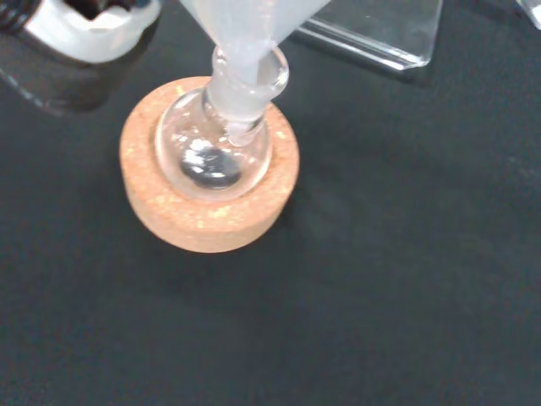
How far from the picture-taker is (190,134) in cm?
21.0

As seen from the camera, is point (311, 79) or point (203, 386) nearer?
point (203, 386)

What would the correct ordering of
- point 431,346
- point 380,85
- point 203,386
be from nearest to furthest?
point 203,386
point 431,346
point 380,85

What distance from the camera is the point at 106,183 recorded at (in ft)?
0.794

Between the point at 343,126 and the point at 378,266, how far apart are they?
0.079 meters

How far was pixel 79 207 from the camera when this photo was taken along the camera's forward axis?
235 millimetres

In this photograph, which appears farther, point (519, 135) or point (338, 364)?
point (519, 135)

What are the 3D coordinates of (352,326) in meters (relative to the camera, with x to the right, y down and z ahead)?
(0.037, 0.057, 0.240)

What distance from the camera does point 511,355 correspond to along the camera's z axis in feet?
0.821

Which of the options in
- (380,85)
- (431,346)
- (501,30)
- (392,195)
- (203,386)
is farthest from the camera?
(501,30)

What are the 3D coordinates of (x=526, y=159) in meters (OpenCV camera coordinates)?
(0.145, -0.025, 0.298)

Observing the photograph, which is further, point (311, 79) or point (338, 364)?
point (311, 79)

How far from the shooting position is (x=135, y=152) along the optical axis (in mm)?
219

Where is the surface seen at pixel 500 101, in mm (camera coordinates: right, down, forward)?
(136, -61, 311)

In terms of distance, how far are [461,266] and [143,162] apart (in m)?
0.165

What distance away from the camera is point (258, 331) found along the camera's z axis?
0.230 meters

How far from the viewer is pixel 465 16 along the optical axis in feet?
1.091

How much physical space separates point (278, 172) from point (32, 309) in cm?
11.8

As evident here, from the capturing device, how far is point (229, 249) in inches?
9.41

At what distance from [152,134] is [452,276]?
6.34 inches

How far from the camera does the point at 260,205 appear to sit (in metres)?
0.223

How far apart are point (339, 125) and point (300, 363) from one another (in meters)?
0.127

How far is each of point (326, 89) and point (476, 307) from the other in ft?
0.455
